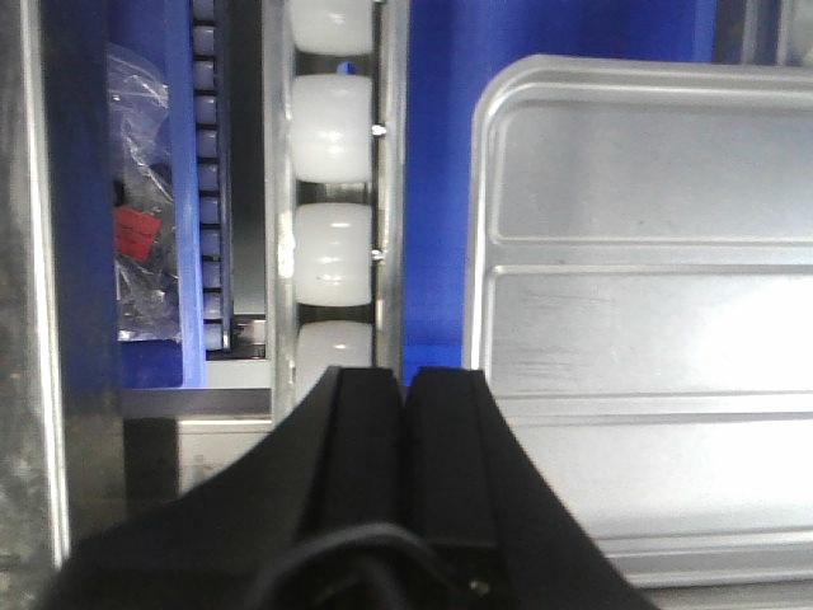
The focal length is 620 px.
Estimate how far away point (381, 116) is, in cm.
18.4
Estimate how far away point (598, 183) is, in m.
0.17
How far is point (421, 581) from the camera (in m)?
0.07
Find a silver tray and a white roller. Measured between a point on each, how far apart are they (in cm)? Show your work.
Silver tray: pixel (639, 310), depth ≈ 17.9 cm
White roller: pixel (332, 104), depth ≈ 17.5 cm
Offset in the image plane ≈ 10.5 cm
Depth offset = 17.9 - 17.5 = 0.4 cm
Total distance = sqrt(offset in the image plane^2 + depth offset^2) = sqrt(10.5^2 + 0.4^2) = 10.5 cm
